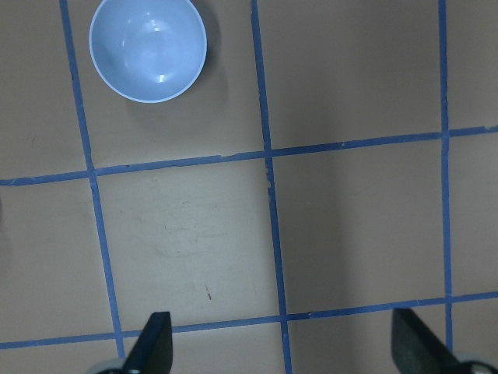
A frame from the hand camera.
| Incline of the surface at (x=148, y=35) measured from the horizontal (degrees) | 10 |
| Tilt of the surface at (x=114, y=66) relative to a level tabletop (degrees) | 62 |
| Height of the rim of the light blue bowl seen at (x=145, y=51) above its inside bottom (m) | 0.048 |
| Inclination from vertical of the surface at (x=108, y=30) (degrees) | 29 |
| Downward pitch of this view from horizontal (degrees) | 82 |
